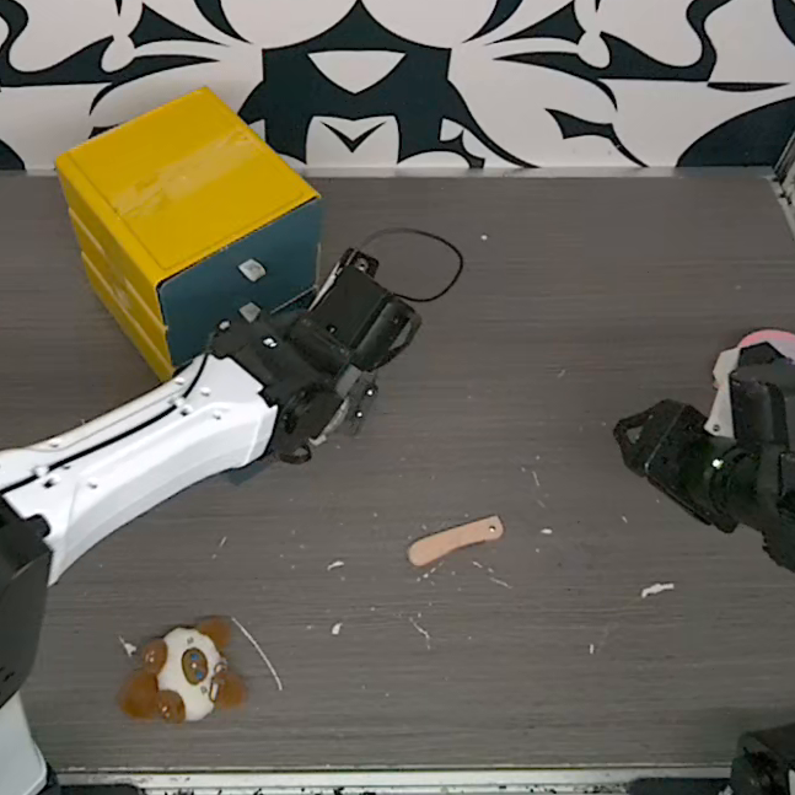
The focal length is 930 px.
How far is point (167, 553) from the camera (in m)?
0.904
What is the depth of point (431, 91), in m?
1.174
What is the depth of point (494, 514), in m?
0.924
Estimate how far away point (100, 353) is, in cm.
57.2
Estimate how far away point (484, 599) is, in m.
0.877
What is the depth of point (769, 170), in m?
1.275
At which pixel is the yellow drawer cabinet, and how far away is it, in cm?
(148, 207), 85.7 cm
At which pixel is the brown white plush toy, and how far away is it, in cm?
(184, 675), 80.7 cm
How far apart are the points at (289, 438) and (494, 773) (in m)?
0.396
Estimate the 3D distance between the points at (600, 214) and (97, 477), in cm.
89.8
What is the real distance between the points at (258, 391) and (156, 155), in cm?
41.4
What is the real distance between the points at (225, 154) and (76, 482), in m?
0.500
